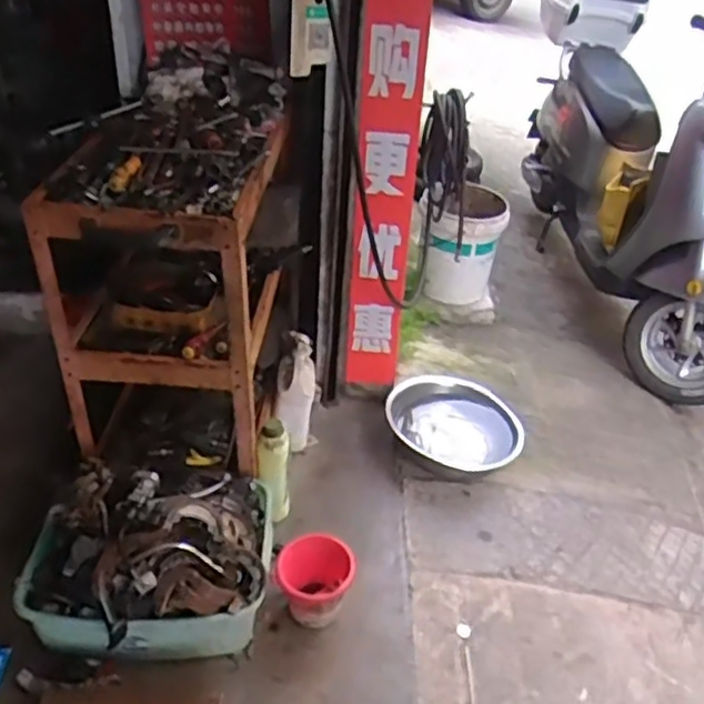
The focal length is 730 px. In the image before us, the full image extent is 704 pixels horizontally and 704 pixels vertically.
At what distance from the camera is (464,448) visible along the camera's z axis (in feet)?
6.555

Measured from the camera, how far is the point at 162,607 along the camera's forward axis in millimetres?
1331

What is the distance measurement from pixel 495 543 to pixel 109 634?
0.889 metres

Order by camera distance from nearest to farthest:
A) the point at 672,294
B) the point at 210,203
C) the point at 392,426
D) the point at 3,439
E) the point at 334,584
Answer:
the point at 210,203 → the point at 334,584 → the point at 392,426 → the point at 3,439 → the point at 672,294

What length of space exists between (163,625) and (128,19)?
139.3 centimetres

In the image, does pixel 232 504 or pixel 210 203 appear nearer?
pixel 210 203

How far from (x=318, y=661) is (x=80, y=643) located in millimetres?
438

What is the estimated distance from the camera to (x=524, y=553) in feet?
5.772

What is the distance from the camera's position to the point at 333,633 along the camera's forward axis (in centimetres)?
148.6

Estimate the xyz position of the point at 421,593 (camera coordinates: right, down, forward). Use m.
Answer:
(0.152, 0.527, 1.621)

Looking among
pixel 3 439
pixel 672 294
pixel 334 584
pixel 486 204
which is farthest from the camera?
pixel 486 204

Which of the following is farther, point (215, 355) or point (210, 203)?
point (215, 355)

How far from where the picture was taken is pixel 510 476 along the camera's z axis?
1984 mm

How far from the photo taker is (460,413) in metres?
2.084

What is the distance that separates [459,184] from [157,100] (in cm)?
80.7

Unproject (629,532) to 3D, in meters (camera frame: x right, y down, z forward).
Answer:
(0.738, 0.480, 1.950)

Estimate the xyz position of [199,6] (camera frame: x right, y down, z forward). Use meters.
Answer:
(-0.370, -0.840, 1.766)

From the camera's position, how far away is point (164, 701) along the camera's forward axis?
130.1 centimetres

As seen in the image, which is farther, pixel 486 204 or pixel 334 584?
pixel 486 204

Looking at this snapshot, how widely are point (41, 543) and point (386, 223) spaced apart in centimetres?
102.7

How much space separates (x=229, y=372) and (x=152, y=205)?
14.43 inches

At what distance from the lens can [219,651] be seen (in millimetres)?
1444

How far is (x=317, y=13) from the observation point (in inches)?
57.54
